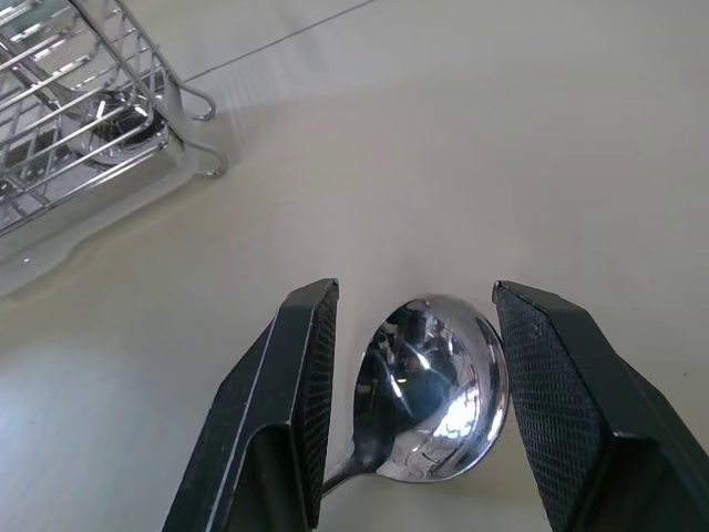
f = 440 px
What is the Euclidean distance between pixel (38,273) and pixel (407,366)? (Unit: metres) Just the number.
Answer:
0.196
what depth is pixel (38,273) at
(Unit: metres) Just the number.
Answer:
0.214
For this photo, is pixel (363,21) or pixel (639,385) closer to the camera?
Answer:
pixel (639,385)
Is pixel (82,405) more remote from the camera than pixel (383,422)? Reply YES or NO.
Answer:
YES.
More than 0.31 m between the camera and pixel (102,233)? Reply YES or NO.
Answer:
NO.
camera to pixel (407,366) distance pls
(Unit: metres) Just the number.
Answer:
0.116
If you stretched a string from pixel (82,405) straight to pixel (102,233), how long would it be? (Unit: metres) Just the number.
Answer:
0.090
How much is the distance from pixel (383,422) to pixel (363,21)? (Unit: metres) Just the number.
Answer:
0.224
